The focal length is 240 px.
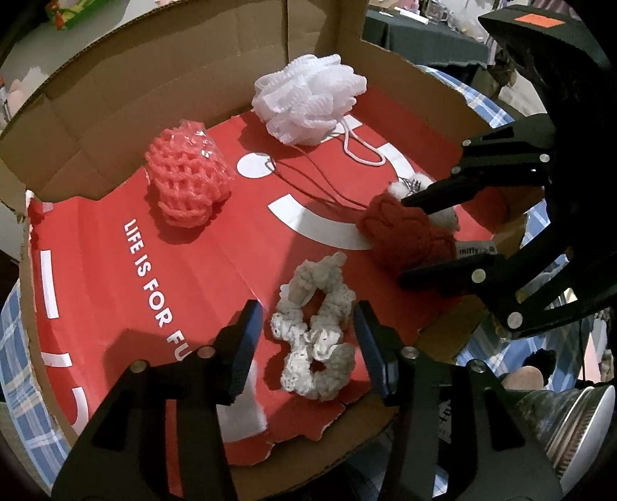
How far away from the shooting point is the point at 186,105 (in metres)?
0.167

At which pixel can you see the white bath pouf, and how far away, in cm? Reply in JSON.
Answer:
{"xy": [309, 101], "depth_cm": 15.1}

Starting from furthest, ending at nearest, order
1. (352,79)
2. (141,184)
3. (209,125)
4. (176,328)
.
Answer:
(209,125), (141,184), (352,79), (176,328)

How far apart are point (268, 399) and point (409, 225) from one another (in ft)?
0.424

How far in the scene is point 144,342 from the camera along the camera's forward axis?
4.78 inches

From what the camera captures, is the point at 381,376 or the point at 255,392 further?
the point at 255,392

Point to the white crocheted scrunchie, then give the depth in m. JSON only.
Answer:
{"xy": [316, 332], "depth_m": 0.112}

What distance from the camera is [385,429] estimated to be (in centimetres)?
8.0

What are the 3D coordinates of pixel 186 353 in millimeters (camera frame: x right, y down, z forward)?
(-74, 66, 123)

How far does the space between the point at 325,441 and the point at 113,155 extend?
25.9 centimetres

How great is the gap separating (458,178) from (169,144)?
18.0cm

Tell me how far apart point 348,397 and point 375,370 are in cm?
4.7

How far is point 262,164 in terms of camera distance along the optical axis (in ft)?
0.606

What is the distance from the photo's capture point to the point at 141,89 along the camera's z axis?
4.89 inches

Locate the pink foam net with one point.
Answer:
[186, 174]

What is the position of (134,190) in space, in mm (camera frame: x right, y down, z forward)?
(-156, -51, 172)

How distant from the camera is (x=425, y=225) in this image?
0.425 feet

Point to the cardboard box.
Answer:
(162, 64)

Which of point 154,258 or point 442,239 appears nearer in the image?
point 442,239

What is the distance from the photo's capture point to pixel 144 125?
0.499ft

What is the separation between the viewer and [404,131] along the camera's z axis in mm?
200
